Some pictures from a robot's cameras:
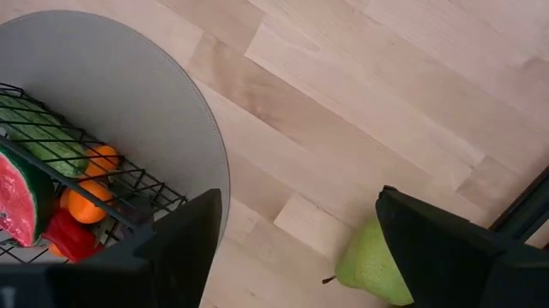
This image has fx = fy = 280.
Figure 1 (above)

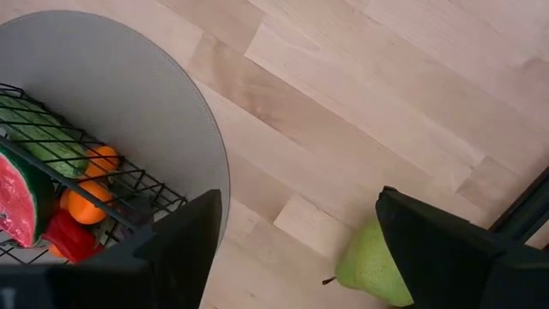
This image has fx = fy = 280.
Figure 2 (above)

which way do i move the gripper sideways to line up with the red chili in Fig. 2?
left
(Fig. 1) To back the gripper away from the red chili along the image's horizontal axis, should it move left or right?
right
